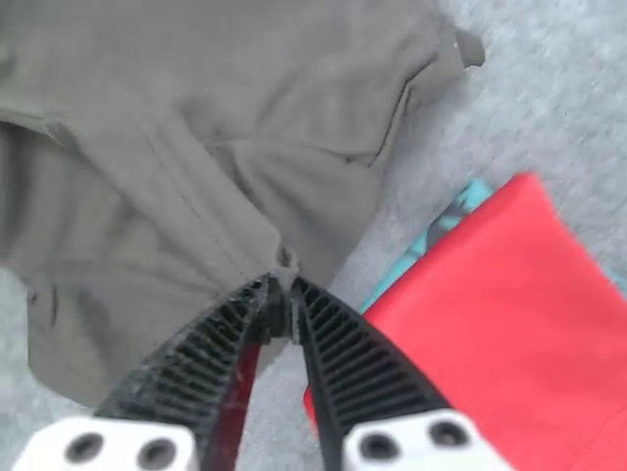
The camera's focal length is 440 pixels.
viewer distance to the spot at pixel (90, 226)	21 centimetres
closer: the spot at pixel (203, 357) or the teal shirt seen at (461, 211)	the spot at pixel (203, 357)
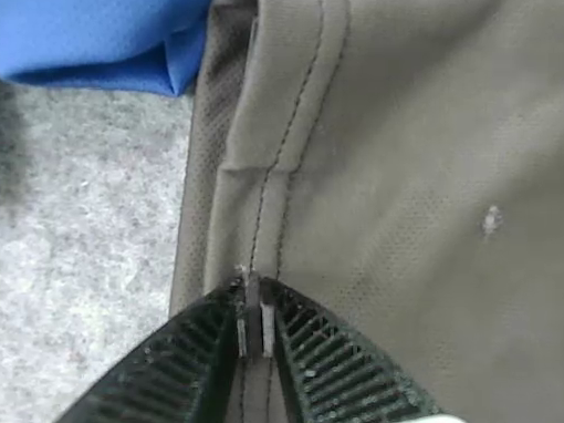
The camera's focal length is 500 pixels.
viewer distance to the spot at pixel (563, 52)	12 centimetres
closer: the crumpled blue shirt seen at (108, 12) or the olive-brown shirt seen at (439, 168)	the crumpled blue shirt
